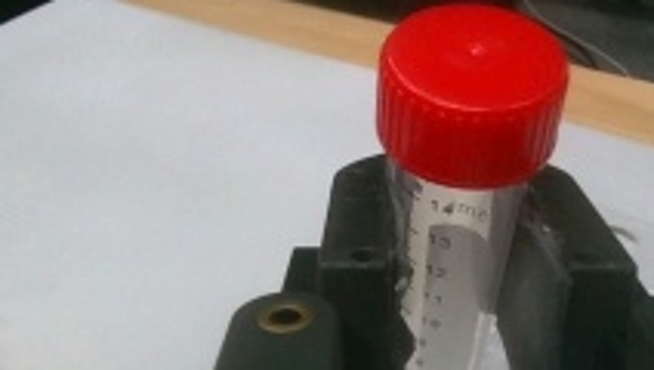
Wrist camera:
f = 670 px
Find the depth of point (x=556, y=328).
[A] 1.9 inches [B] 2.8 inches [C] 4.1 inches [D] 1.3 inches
[B]

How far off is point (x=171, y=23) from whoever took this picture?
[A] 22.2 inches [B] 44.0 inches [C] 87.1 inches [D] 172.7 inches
[A]

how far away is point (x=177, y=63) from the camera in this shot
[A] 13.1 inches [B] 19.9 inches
[B]

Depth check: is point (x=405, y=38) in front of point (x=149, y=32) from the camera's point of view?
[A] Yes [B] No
[A]

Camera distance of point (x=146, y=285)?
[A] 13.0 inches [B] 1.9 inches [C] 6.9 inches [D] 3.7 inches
[A]

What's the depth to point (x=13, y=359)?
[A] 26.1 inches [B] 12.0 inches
[B]

